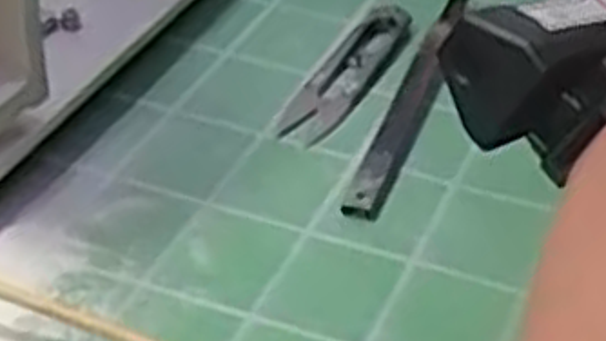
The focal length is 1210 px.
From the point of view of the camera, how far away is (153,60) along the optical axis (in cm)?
48.8

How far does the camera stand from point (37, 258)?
15.68 inches

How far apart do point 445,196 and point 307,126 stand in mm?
65

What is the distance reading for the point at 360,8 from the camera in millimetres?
528

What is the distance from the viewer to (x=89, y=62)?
0.48 metres

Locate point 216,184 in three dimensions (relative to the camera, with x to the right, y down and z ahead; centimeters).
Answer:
(-3.1, 0.5, 43.5)

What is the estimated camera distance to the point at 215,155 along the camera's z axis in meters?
0.45

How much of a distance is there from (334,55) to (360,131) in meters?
0.05

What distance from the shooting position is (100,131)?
1.509 feet

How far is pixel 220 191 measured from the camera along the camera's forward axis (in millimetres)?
432

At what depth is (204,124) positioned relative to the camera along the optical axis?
467mm

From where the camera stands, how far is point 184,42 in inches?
20.03

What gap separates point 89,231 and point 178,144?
0.193 feet

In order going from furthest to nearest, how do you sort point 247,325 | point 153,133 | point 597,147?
1. point 153,133
2. point 247,325
3. point 597,147

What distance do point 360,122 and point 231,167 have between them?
0.06 metres

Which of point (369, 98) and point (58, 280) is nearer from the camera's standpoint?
point (58, 280)

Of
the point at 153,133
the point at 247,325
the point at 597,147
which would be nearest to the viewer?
the point at 597,147

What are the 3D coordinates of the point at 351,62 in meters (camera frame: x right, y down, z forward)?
(0.020, -0.044, 0.495)

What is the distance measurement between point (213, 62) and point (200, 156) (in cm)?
6.4

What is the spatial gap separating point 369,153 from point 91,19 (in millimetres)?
124

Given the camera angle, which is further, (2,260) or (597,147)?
(2,260)

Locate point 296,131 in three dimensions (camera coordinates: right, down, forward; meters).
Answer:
(-0.002, -0.015, 0.461)

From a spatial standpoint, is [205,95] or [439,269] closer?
[439,269]
